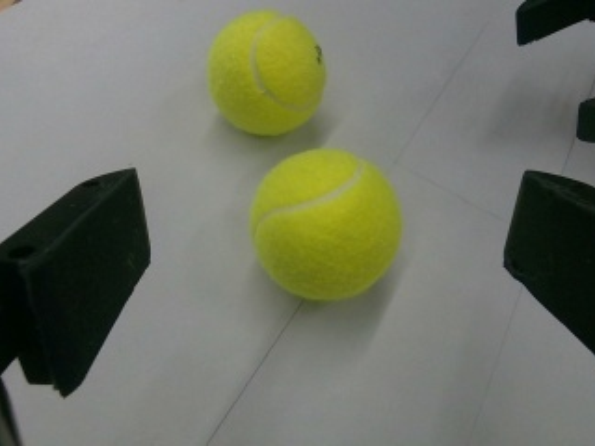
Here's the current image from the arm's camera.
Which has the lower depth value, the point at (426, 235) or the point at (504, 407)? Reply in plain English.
The closer one is the point at (504, 407).
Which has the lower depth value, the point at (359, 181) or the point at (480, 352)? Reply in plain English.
The closer one is the point at (359, 181).
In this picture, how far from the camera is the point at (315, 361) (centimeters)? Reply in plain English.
It's 18.2 centimeters away.
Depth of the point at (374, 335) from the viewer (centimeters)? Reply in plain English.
Close to 19.1 centimeters.
